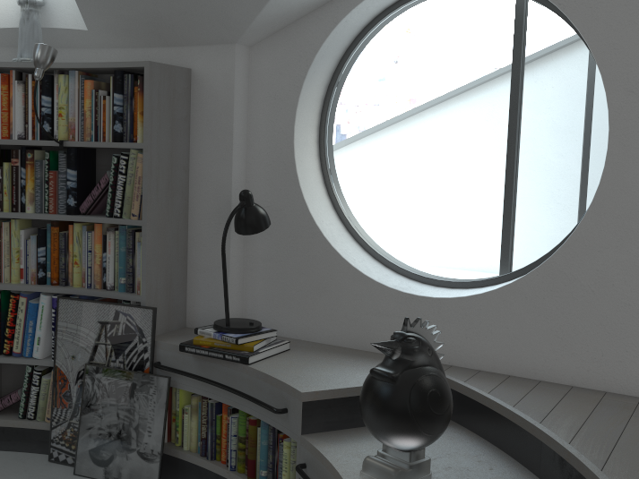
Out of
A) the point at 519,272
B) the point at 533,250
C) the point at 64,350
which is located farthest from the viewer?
the point at 533,250

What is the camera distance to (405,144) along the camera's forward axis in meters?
24.1

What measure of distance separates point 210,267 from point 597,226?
189 cm

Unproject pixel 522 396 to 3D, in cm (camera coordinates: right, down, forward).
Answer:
(81, 63, 323)

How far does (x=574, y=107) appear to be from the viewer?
128 ft

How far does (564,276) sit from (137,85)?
217cm

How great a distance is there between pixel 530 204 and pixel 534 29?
15400mm

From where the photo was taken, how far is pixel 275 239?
13.3ft

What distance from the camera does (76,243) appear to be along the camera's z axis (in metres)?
4.06

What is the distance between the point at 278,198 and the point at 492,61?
3254 cm

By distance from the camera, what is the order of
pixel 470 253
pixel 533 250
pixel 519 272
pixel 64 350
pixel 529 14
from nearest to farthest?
pixel 519 272 → pixel 64 350 → pixel 470 253 → pixel 533 250 → pixel 529 14

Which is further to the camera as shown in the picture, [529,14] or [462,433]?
[529,14]

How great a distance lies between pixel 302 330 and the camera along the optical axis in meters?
4.02

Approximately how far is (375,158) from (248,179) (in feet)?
67.1

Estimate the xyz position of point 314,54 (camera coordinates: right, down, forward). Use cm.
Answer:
(-3, -91, 388)

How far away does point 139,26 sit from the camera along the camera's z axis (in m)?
4.01

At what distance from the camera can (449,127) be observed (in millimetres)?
23778

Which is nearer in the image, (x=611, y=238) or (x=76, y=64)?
(x=611, y=238)

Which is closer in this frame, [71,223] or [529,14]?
[71,223]

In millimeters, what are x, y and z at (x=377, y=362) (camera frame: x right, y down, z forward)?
(264, 561, 3659)

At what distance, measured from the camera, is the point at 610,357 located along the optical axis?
3334 mm

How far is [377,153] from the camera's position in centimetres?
2431

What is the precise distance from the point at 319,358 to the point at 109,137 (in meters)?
1.54
